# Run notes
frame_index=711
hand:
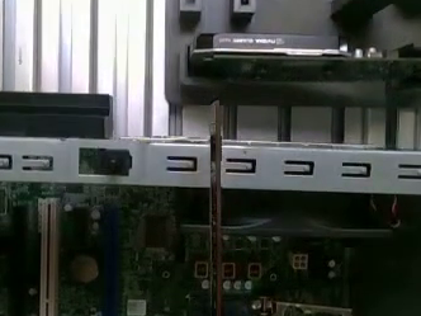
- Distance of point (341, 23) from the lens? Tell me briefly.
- I'd estimate 0.359 m.
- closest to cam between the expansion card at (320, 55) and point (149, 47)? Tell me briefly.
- It's the expansion card at (320, 55).
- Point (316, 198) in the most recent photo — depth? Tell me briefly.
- Approximately 0.209 m.
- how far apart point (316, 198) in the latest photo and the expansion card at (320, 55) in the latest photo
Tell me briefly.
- Straight line: 0.107 m.
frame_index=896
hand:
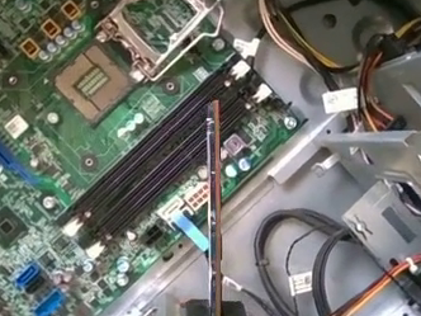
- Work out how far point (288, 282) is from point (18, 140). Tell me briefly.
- That's roughly 0.212 m.
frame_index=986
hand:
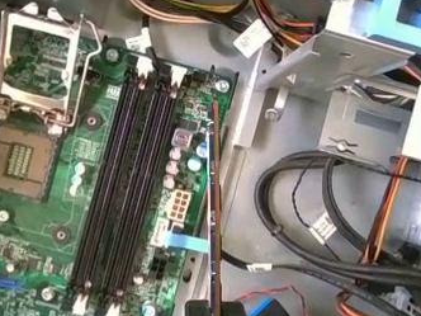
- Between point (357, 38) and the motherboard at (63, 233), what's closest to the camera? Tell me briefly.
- Closer: point (357, 38)
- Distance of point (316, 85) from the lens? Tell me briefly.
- I'd estimate 0.277 m.
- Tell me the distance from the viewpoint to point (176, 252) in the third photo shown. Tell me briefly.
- Somewhere near 0.319 m.
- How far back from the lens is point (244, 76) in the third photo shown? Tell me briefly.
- Depth: 0.329 m.
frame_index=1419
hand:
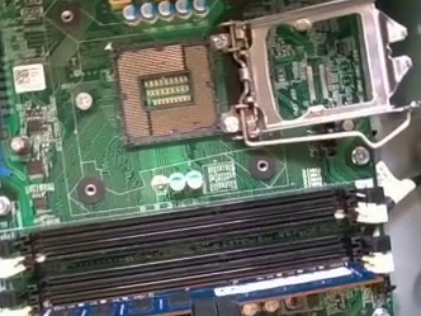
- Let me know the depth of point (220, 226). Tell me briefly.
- I'd estimate 0.213 m.
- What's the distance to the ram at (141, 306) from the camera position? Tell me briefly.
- The camera is 0.196 m from the ram at (141, 306).
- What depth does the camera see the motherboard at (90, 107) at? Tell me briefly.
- 0.212 m from the camera.
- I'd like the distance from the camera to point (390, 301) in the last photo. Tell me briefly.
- About 0.226 m.
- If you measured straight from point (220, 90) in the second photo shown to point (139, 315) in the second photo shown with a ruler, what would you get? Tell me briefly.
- Close to 0.164 m.
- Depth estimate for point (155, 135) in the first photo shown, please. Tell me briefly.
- Roughly 0.355 m from the viewpoint.
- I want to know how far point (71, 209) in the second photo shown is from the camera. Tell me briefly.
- 0.323 m or so.
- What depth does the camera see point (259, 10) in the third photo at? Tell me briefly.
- Around 0.277 m.
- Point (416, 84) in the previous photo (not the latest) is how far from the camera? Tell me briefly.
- The camera is 0.227 m from point (416, 84) in the previous photo (not the latest).
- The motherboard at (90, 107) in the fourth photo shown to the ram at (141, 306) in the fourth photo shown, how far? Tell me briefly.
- The distance is about 0.085 m.
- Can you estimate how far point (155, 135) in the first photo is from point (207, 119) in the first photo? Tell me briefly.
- ~0.039 m
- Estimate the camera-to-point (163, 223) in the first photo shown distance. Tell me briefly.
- 0.345 m.
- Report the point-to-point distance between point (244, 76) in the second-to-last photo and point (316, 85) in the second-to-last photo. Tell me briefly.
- Estimated: 0.064 m.
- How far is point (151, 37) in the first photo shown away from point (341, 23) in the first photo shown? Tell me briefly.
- Estimated: 0.134 m.
